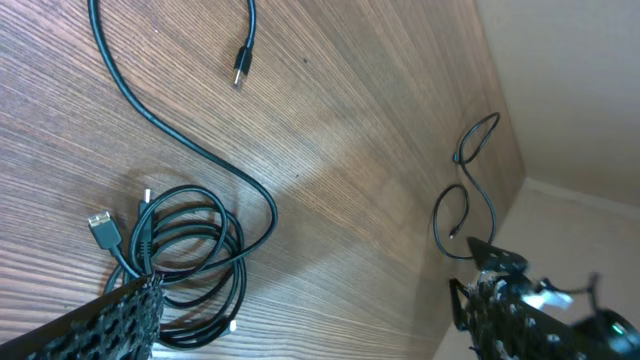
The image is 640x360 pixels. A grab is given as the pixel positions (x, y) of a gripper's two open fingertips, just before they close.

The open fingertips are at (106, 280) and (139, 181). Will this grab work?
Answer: No

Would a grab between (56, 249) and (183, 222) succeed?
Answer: Yes

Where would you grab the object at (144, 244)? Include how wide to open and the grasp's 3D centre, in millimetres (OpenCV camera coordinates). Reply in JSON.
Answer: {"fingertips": [[107, 193], [148, 271]], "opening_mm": 76, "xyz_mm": [-150, 42, 252]}

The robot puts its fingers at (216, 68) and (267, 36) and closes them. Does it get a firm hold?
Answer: No

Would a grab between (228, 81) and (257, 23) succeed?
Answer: No

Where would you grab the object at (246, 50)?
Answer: [[223, 45], [260, 58]]

